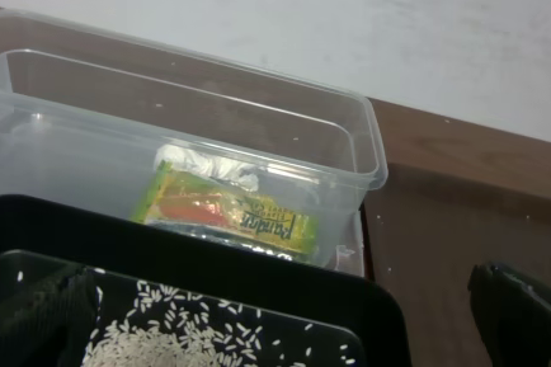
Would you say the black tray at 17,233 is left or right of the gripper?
left
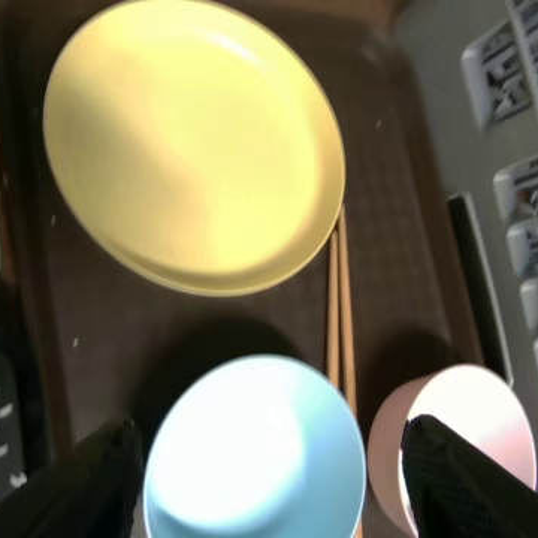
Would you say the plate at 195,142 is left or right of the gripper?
left
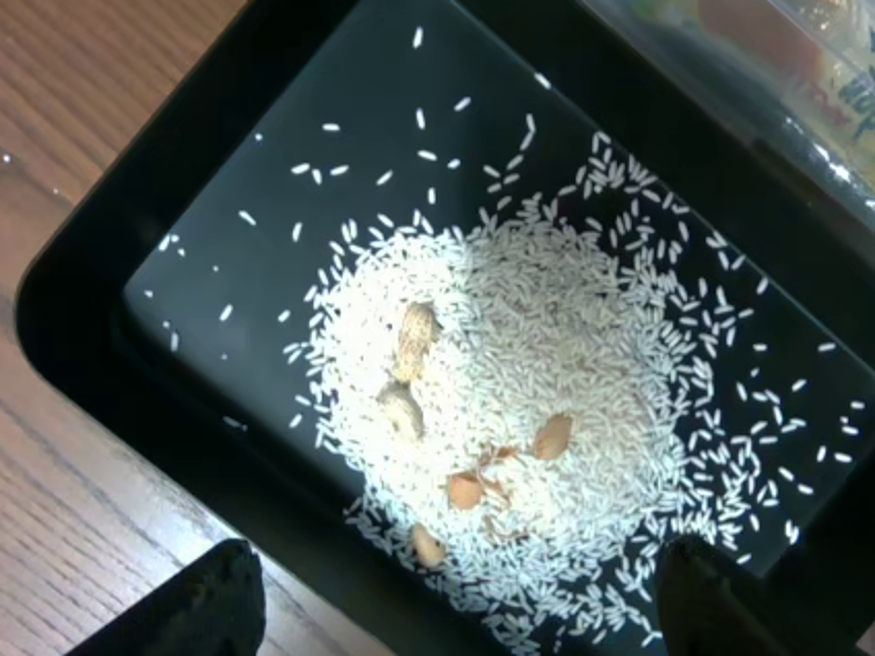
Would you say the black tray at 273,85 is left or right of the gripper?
left
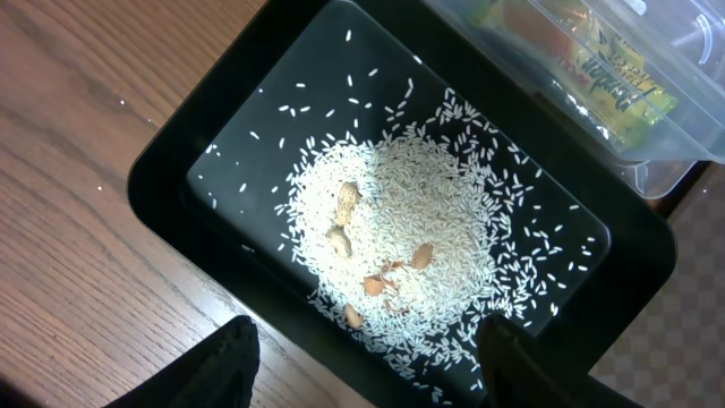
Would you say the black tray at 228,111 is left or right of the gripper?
left
